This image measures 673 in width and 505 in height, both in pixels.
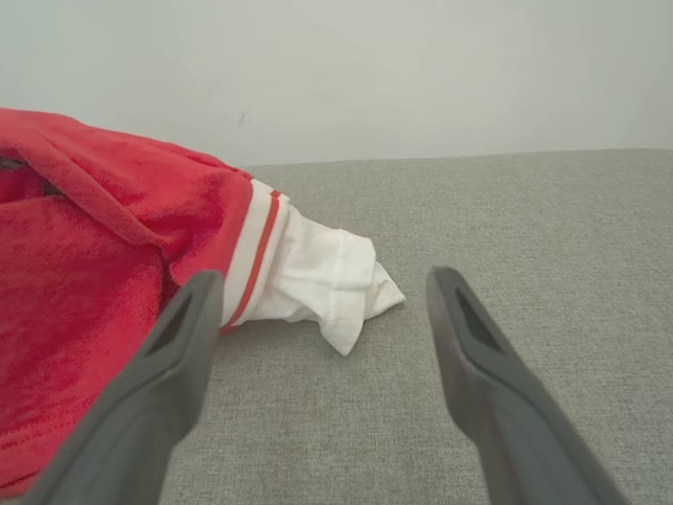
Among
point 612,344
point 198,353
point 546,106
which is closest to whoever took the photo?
point 198,353

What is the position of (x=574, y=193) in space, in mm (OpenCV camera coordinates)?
(178, -44, 380)

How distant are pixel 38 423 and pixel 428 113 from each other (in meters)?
0.520

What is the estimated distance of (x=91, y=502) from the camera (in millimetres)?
60

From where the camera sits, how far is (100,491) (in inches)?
2.44

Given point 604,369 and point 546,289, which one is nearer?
point 604,369

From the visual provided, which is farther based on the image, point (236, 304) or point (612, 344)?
point (612, 344)

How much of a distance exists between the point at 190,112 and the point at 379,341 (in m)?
0.469

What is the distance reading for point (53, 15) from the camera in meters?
0.570

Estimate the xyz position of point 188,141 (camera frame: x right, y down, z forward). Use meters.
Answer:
(-0.184, -0.138, 0.638)

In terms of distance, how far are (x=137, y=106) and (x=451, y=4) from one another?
0.379 metres

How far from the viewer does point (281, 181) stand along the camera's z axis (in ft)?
1.419

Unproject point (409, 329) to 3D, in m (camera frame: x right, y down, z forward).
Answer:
(0.037, 0.039, 0.258)

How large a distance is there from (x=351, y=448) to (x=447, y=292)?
12.7 cm

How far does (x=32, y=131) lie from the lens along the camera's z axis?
18.1 centimetres

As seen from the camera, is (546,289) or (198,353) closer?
(198,353)

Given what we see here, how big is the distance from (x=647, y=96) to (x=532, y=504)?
2.100 ft

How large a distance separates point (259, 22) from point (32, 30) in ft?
0.851

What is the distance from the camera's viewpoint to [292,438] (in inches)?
8.33

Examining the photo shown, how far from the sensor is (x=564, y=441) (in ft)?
0.232

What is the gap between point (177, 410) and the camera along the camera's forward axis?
0.084 meters

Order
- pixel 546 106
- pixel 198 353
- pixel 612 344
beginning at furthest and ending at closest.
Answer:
pixel 546 106 > pixel 612 344 > pixel 198 353

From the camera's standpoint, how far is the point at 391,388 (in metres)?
0.229
